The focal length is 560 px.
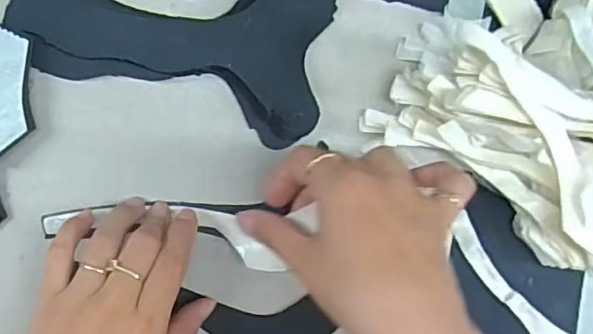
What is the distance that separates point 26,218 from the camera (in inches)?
12.35

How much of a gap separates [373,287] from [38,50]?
0.753 ft

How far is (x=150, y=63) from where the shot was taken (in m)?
0.33

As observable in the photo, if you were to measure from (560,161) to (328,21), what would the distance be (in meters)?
0.15

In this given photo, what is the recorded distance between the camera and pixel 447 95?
35.4 centimetres

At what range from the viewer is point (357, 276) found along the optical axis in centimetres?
27.0

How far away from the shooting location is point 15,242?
311 millimetres

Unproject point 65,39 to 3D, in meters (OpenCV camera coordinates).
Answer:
(-0.138, -0.077, 0.318)

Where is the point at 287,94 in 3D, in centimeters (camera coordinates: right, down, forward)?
(-0.8, -4.3, 35.0)

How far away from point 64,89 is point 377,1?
20.7cm

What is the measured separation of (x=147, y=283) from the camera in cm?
28.5

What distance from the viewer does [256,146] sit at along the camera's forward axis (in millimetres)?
359

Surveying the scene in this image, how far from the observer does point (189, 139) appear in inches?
13.70

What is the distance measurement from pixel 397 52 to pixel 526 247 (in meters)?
0.15

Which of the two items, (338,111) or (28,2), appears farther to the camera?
(338,111)

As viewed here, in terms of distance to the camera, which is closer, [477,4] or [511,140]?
[511,140]

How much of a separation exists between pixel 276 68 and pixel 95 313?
0.18m

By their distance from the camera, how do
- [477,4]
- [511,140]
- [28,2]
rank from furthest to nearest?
1. [477,4]
2. [511,140]
3. [28,2]

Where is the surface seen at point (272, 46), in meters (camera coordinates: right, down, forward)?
(-0.017, -0.072, 0.348)

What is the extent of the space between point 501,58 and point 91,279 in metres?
0.25

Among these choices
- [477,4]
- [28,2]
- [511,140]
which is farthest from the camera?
[477,4]

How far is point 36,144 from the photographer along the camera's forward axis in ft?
1.05
